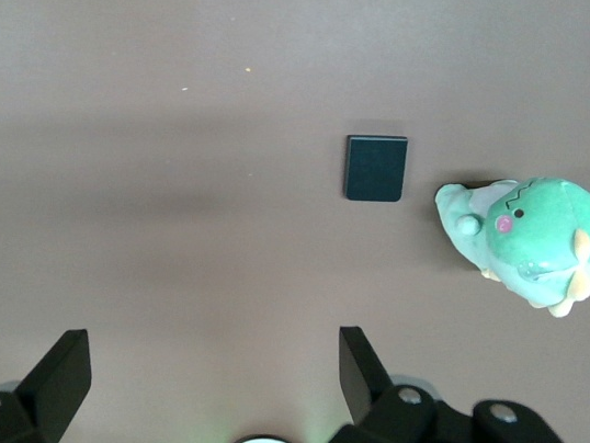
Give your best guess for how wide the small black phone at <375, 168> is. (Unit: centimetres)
Roughly 7.6 centimetres
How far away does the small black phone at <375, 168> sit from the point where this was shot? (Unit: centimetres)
Roughly 54.0 centimetres
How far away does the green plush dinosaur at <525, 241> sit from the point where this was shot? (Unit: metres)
Roughly 0.392 metres
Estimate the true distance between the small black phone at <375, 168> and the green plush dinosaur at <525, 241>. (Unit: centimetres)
Roughly 19.1 centimetres
